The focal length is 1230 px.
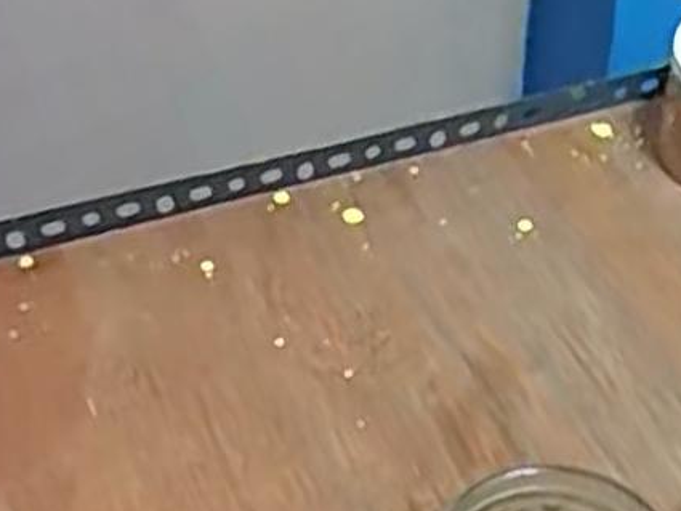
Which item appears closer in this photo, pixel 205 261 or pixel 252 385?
pixel 252 385

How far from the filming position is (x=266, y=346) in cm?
58.8

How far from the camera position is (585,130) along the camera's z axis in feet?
2.277

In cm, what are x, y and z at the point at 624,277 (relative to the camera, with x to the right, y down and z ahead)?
(14.4, 1.1, 61.4)

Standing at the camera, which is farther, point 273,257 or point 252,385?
point 273,257

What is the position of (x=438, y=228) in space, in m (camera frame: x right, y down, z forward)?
(0.051, -0.014, 0.637)

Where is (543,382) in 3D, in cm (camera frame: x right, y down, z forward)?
(9.5, 5.9, 56.8)

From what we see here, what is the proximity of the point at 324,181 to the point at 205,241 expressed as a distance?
0.242 ft

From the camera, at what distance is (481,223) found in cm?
64.3

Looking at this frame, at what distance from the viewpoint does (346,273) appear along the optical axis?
0.614m

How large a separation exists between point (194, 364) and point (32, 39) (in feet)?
1.190

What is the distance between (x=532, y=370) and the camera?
1.875 ft

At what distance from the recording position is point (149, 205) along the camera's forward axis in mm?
647

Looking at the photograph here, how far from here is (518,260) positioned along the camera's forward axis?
62.5 centimetres

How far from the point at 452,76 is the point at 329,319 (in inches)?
17.08

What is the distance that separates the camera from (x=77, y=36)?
34.35 inches

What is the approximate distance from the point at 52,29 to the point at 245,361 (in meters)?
0.369

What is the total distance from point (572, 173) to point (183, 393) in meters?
0.252

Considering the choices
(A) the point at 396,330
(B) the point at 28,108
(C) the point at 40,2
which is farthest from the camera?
(B) the point at 28,108

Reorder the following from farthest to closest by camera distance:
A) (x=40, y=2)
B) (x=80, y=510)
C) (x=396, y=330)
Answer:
(x=40, y=2), (x=396, y=330), (x=80, y=510)

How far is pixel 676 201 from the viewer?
2.181 ft

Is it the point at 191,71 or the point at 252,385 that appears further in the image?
the point at 191,71

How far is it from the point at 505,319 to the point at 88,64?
0.443 metres
